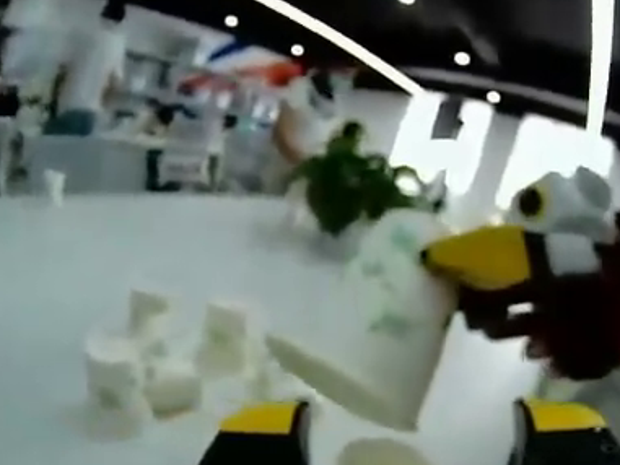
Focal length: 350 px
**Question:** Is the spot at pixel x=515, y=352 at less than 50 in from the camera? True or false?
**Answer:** True.

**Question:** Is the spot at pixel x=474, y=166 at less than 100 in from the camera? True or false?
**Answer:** False.

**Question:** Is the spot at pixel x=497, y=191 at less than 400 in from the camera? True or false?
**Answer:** True.

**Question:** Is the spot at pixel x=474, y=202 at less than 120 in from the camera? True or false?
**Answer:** False.

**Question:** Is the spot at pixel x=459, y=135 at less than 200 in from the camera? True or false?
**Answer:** True.

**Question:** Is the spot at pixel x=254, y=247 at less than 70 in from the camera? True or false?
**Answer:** True.

